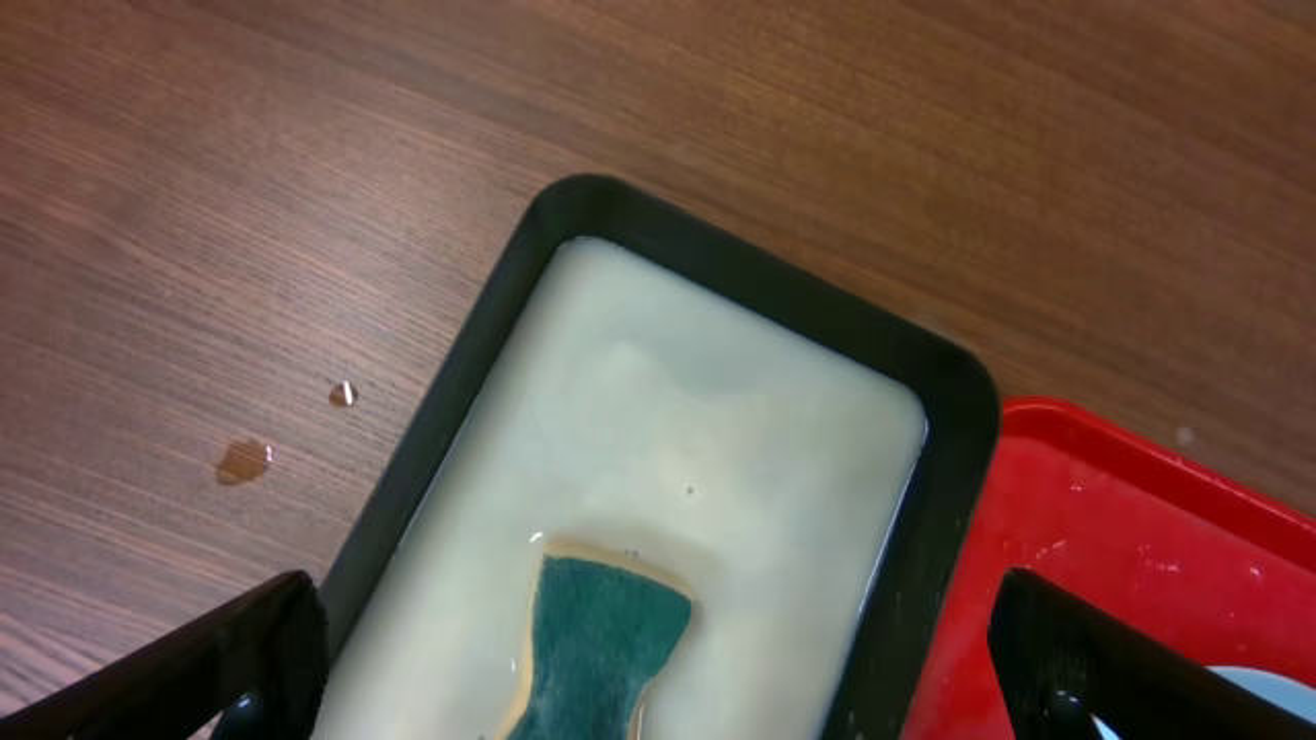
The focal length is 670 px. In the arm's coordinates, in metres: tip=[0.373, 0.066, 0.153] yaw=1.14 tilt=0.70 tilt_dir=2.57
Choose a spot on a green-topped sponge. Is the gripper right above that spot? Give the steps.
Green-topped sponge: at (609, 615)
Going straight down, the gripper lands at: (605, 559)
Gap right in the picture ≈ 0.002 m
Gap up in the picture ≈ -0.020 m
Picture right, in the arm's axes = (cos(yaw), sin(yaw)) = (cos(1.14), sin(1.14)) = (0.418, 0.909)
Picture up, in the arm's axes = (-sin(yaw), cos(yaw)) = (-0.909, 0.418)
Move = gap right × picture right + gap up × picture up = 0.002 × (0.418, 0.909) + (-0.020) × (-0.909, 0.418) = (0.019, -0.007) m
Target = tip + move = (0.373, 0.066) + (0.019, -0.007) = (0.392, 0.059) m
Length of the move = √(0.019² + (-0.007)²) = 0.02025 m
Lined up (within 0.02 m)? 0.02025 ≥ 0.02, so no
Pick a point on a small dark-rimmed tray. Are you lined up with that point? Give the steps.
Small dark-rimmed tray: at (587, 206)
Going straight down, the gripper lands at: (605, 559)
Gap right in the picture ≈ -0.012 m
Gap up in the picture ≈ 0.130 m
Picture right, in the arm's axes = (cos(yaw), sin(yaw)) = (cos(1.14), sin(1.14)) = (0.418, 0.909)
Picture up, in the arm's axes = (-sin(yaw), cos(yaw)) = (-0.909, 0.418)
Move = gap right × picture right + gap up × picture up = -0.012 × (0.418, 0.909) + 0.130 × (-0.909, 0.418) = (-0.123, 0.043) m
Target = tip + move = (0.373, 0.066) + (-0.123, 0.043) = (0.250, 0.109) m
Length of the move = √((-0.123)² + 0.043²) = 0.130 m
Lined up (within 0.02 m)? 0.130 ≥ 0.02, so no
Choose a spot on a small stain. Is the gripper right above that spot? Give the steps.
Small stain: at (249, 455)
Going straight down, the gripper lands at: (605, 559)
Gap right in the picture ≈ -0.133 m
Gap up in the picture ≈ 0.035 m
Picture right, in the arm's axes = (cos(yaw), sin(yaw)) = (cos(1.14), sin(1.14)) = (0.418, 0.909)
Picture up, in the arm's axes = (-sin(yaw), cos(yaw)) = (-0.909, 0.418)
Move = gap right × picture right + gap up × picture up = -0.133 × (0.418, 0.909) + 0.035 × (-0.909, 0.418) = (-0.087, -0.106) m
Target = tip + move = (0.373, 0.066) + (-0.087, -0.106) = (0.286, -0.040) m
Length of the move = √((-0.087)² + (-0.106)²) = 0.137 m
Lined up (within 0.02 m)? 0.137 ≥ 0.02, so no
